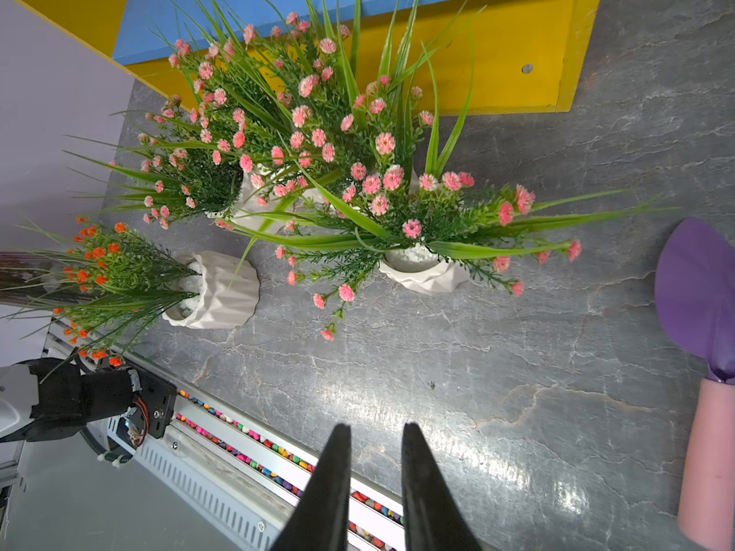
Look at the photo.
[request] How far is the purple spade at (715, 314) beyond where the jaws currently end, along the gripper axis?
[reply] Still 11.4 centimetres.
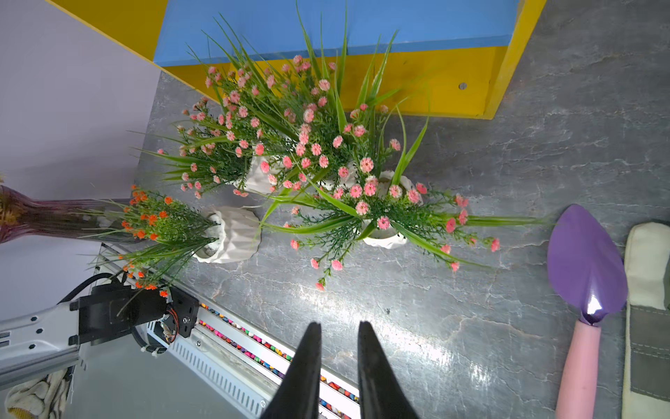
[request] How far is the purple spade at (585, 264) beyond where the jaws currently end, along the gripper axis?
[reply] Still 12.4 centimetres.
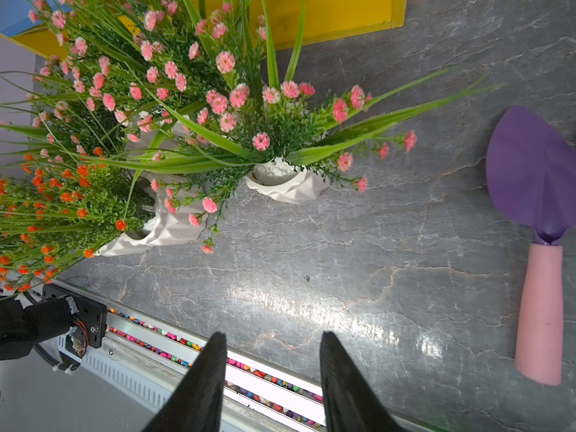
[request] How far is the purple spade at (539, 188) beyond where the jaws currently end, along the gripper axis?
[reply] Still 11.4 centimetres.
